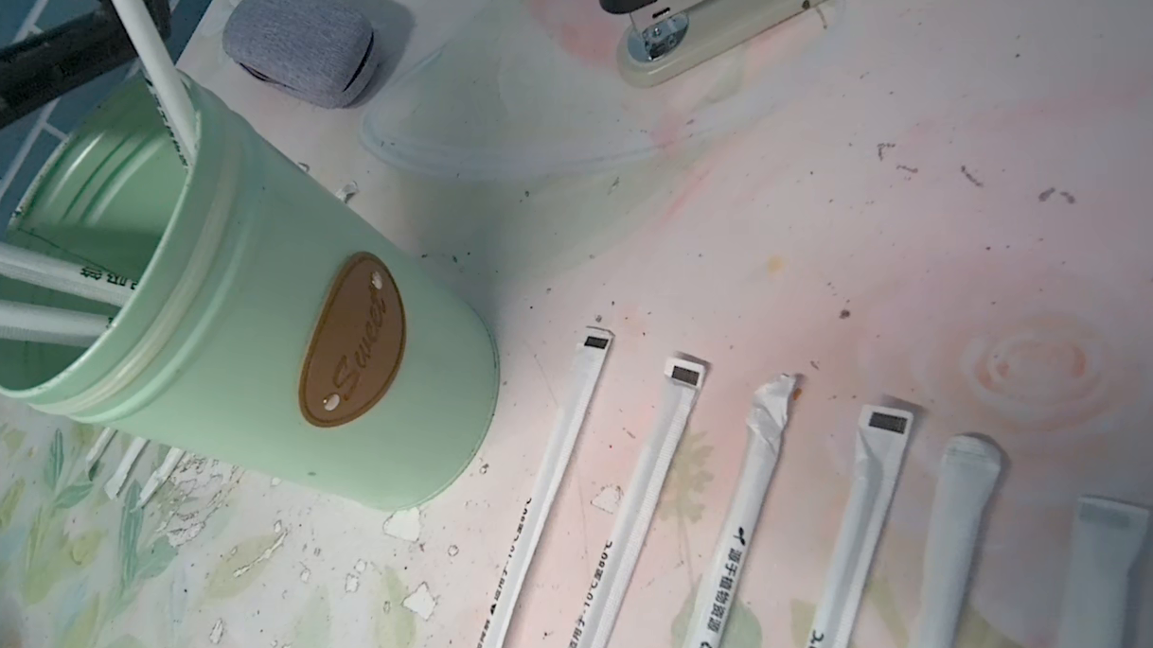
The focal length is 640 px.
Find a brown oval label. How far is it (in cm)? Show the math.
Position in the image: (353, 341)
Edge pixels: (329, 426), (386, 267)
Size in pixels = sqrt((386 - 329)^2 + (426 - 267)^2) = 169 px
Physical size ≈ 5.6 cm
Distance = focal length * physical size / size in pixels = 640 * 5.6 / 169 = 21.2 cm
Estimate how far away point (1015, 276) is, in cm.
20.7
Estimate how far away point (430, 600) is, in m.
0.277
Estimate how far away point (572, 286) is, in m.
0.292
